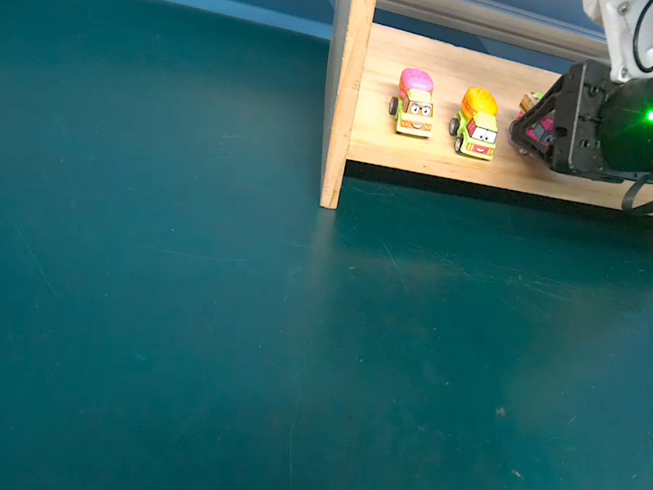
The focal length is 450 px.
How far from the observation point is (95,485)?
0.239 m

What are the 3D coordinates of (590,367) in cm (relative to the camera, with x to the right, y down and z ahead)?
(20.6, 9.0, 31.2)

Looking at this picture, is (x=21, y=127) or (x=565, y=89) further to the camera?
(x=21, y=127)

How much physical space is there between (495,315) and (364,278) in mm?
107

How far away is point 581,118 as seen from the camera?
0.862 feet

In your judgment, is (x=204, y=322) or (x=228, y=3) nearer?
(x=204, y=322)

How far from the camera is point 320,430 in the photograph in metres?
0.263

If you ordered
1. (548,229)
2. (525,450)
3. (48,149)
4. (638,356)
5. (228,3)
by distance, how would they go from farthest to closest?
(228,3) > (548,229) > (48,149) > (638,356) > (525,450)

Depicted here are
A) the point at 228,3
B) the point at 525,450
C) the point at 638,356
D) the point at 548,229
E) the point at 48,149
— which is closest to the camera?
the point at 525,450

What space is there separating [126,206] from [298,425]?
191mm

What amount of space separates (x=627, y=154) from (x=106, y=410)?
0.327 m

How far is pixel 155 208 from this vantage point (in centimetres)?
35.4

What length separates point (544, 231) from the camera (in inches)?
15.86

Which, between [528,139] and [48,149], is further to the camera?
[48,149]

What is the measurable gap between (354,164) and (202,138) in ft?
0.419

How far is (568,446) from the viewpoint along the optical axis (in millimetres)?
270

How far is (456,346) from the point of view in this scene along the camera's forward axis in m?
0.310

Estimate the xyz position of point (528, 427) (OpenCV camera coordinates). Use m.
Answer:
(0.137, 0.116, 0.276)

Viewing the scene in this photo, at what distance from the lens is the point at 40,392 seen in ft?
0.868

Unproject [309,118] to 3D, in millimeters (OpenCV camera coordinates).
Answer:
(-12, -112, 454)

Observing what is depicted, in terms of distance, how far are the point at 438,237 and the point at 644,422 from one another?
20.9 centimetres

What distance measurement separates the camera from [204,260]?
0.330 metres

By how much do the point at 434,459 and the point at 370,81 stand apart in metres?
0.285
